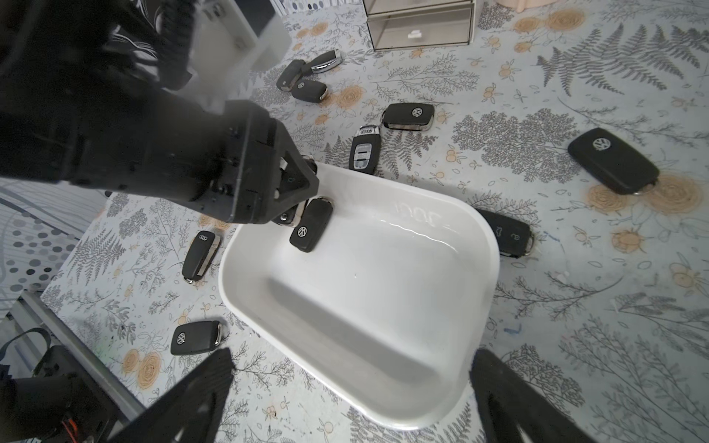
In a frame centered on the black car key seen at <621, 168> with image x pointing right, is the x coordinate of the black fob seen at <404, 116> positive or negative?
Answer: Negative
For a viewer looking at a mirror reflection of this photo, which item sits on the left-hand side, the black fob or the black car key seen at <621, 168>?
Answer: The black car key
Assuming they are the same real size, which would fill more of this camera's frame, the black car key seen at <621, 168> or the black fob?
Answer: The black car key
